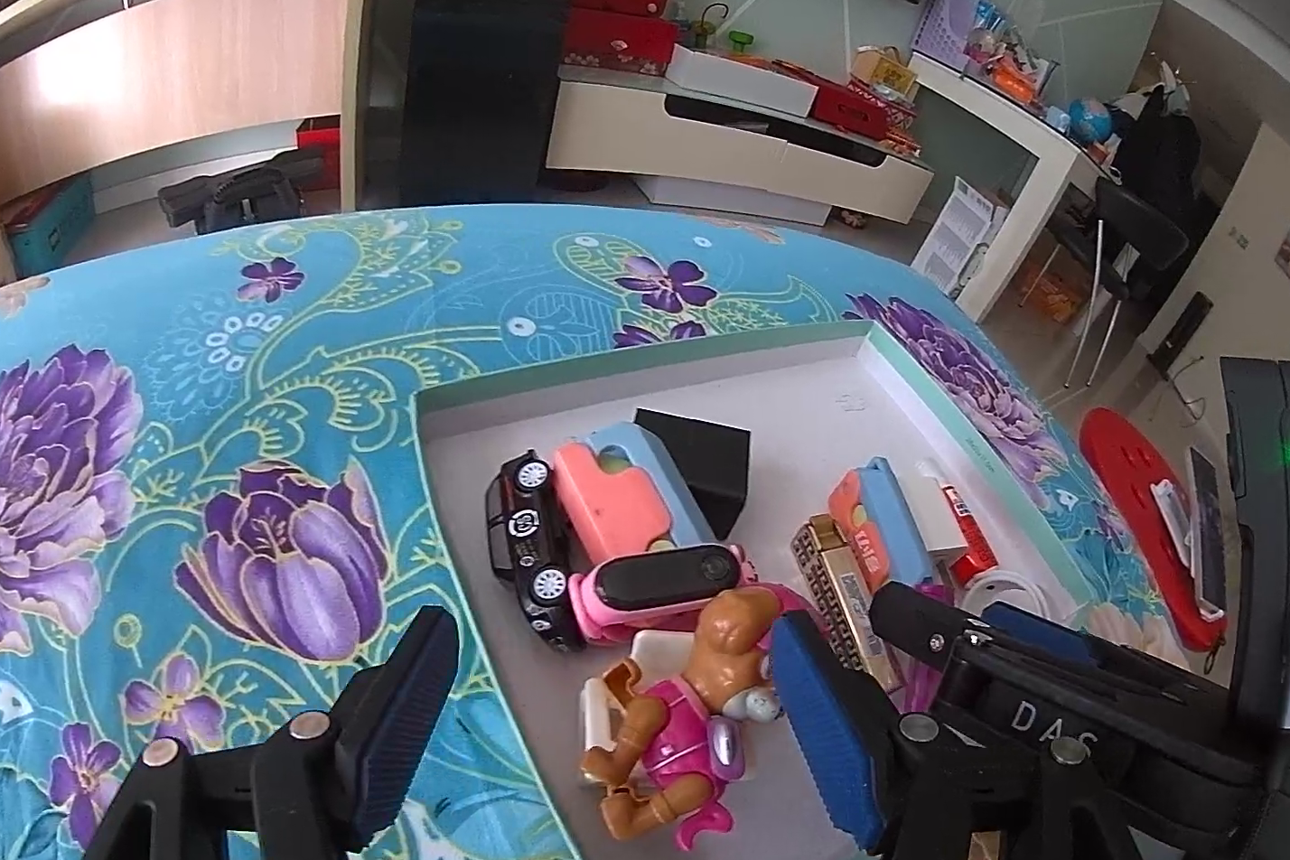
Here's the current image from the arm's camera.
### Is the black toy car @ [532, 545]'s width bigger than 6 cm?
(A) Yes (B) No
B

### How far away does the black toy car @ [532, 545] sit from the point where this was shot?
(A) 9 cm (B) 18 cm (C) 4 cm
B

